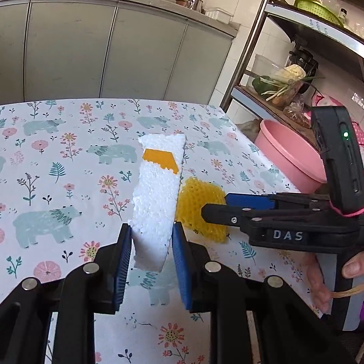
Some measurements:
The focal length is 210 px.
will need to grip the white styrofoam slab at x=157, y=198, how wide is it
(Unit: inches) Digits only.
1.1

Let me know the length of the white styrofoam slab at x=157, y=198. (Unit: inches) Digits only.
3.7

